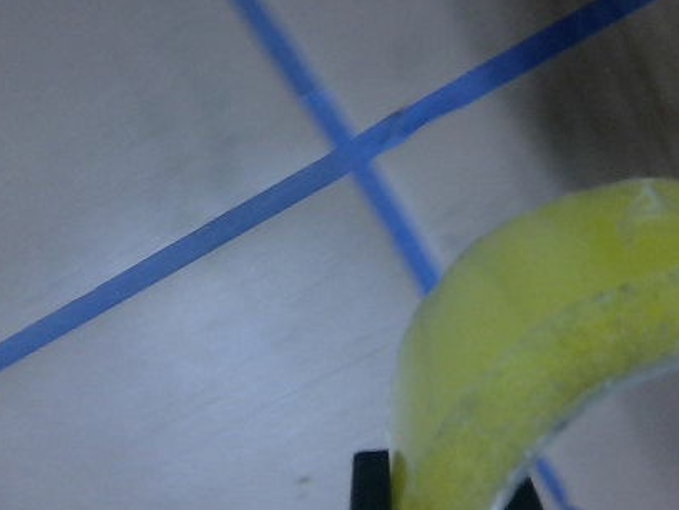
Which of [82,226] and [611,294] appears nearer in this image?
[611,294]

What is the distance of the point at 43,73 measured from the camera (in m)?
0.278

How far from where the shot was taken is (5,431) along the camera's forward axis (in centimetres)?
33.4

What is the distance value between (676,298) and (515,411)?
1.18 inches

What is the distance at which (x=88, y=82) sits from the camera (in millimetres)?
277

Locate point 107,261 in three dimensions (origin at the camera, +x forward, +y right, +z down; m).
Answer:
(0.302, -0.089, 0.002)

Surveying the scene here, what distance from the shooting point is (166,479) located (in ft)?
1.103

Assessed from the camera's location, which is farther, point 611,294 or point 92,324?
point 92,324

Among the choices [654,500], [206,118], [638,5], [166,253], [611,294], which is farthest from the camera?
[654,500]

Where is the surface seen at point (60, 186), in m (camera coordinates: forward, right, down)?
(0.293, -0.104, -0.026)

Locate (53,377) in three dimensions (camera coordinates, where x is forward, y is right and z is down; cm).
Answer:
(32.3, -11.6, 5.0)

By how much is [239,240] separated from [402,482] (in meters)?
0.176

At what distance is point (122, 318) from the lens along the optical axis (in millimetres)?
310

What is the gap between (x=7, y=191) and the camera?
29.5cm

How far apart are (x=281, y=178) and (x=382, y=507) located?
0.168 metres

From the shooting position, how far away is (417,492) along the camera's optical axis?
0.126 meters

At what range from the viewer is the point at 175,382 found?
1.047ft

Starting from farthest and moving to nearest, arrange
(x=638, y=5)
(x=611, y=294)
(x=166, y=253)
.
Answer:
(x=166, y=253), (x=638, y=5), (x=611, y=294)

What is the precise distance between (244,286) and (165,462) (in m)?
0.090

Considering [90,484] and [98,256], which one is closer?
[98,256]

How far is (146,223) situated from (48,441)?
110mm

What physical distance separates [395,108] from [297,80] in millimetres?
36

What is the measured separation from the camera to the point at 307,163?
281 millimetres
